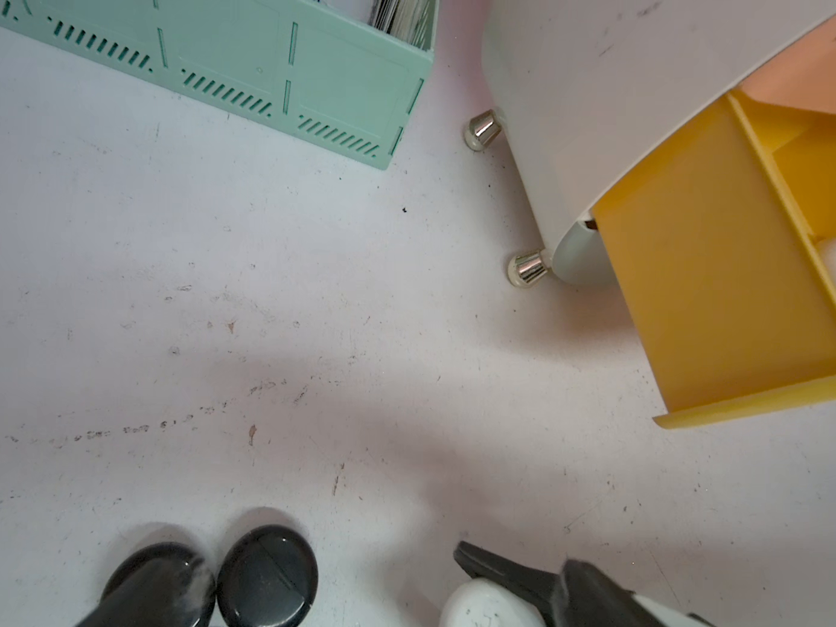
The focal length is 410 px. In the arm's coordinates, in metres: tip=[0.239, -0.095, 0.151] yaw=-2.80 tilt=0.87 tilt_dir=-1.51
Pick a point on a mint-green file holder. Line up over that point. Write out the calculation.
Mint-green file holder: pixel (287, 64)
Going straight down, the gripper lands at: (294, 551)
Error right in the picture ≈ -0.025 m
Error up in the picture ≈ 0.265 m
Picture right, in the arm's axes = (cos(yaw), sin(yaw)) = (cos(-2.80), sin(-2.80)) = (-0.942, -0.335)
Picture up, in the arm's axes = (-sin(yaw), cos(yaw)) = (0.335, -0.942)
Move = error right × picture right + error up × picture up = -0.025 × (-0.942, -0.335) + 0.265 × (0.335, -0.942) = (0.112, -0.241) m
New position = tip + move = (0.239, -0.095) + (0.112, -0.241) = (0.351, -0.336) m
Length of the move = √(0.112² + (-0.241)²) = 0.266 m
Lined up before moving (within 0.02 m)? 0.266 ≥ 0.02, so no
